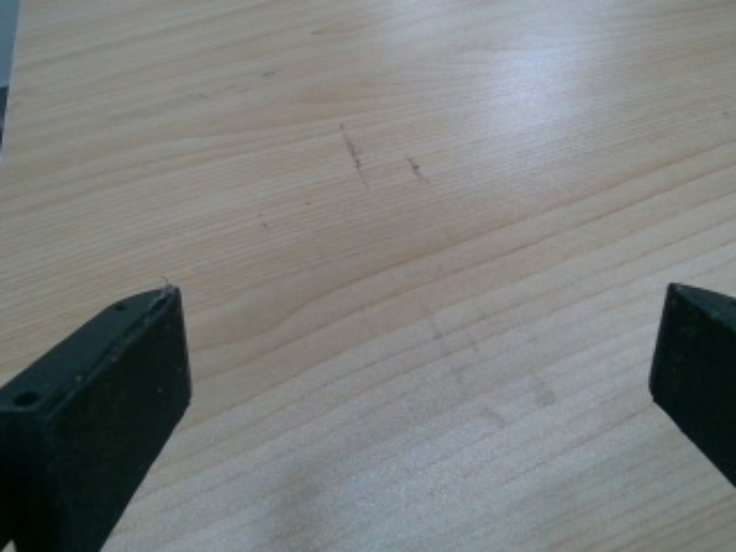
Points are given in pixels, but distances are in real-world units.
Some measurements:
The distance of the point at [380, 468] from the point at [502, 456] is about 3.4 cm.
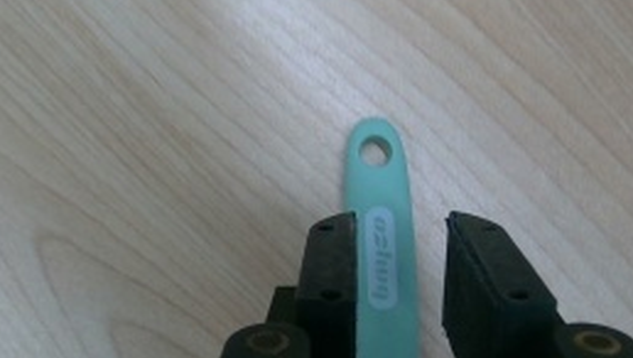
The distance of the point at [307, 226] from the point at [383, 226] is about 2.0 cm.
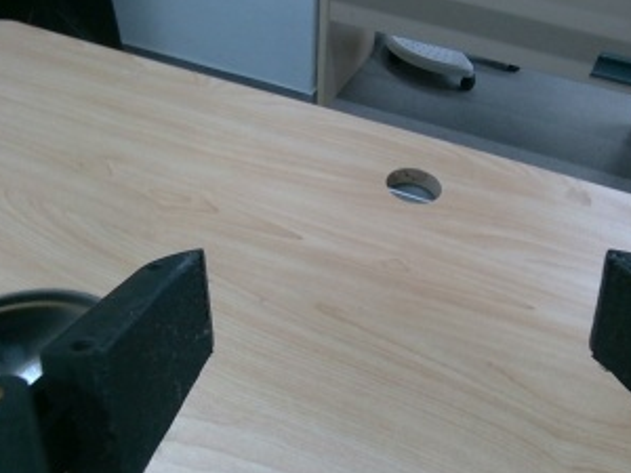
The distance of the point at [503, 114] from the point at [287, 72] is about 83.7 cm.
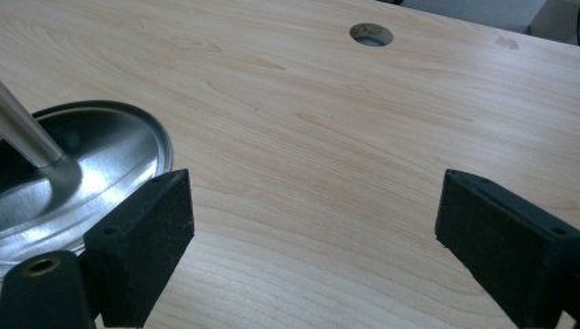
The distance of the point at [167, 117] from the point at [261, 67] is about 10.3 cm.
